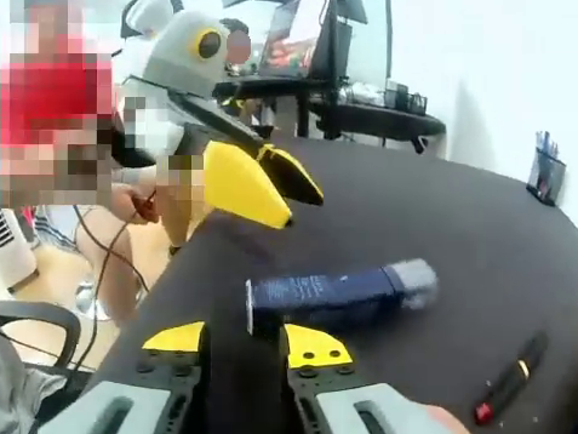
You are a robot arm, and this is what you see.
pixel column 298, row 16 distance from viewpoint (cm): 46.6
pixel column 408, row 26 distance from viewpoint (cm): 127.9
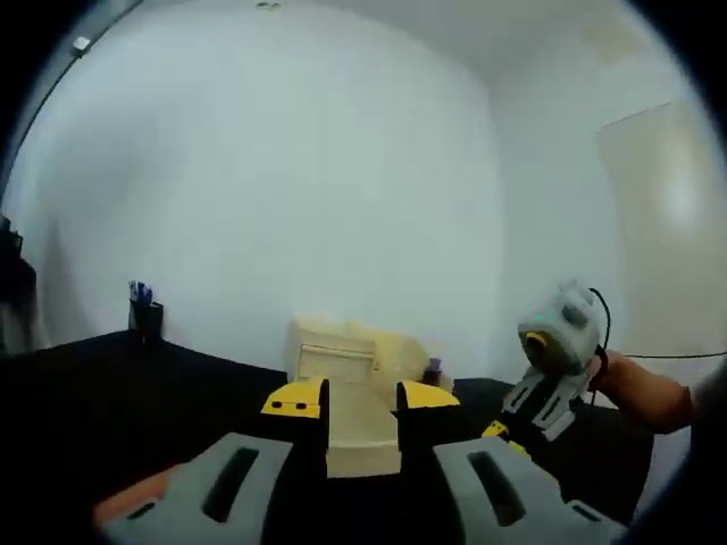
pixel column 541, row 343 distance from viewpoint (cm): 17.0
pixel column 460, row 84 distance from viewpoint (cm): 91.0
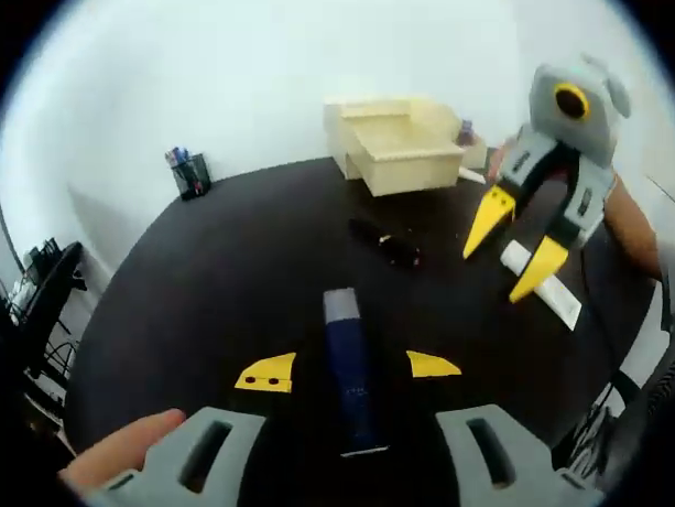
pixel column 291, row 153 distance from viewpoint (cm): 57.9
pixel column 533, row 257 distance from viewpoint (cm): 10.2
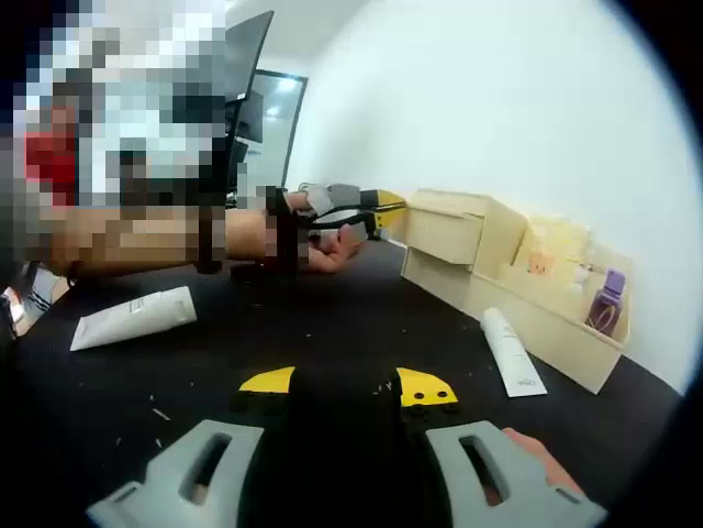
pixel column 423, row 128 distance from viewpoint (cm): 60.1
pixel column 472, row 201 distance from viewpoint (cm): 25.5
